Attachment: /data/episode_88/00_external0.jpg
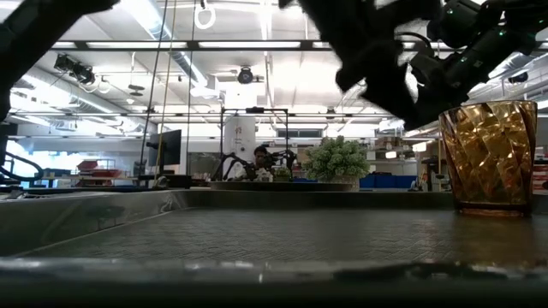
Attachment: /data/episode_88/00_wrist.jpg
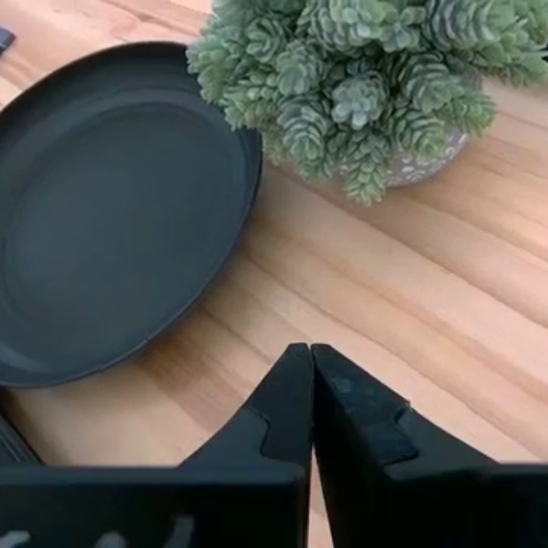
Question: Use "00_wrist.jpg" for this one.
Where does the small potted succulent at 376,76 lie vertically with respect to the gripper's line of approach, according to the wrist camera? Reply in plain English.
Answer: To line the gripper up with the small potted succulent at 376,76 in its own frame, it must move 2.4 inches up.

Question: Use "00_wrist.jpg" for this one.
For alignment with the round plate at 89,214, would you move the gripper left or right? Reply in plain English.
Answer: Relative to the gripper, the round plate at 89,214 is on the left.

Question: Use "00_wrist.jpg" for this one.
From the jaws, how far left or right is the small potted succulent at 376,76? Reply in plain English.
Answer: The side-to-side move that centers the gripper on the small potted succulent at 376,76 is 1.3 inches right.

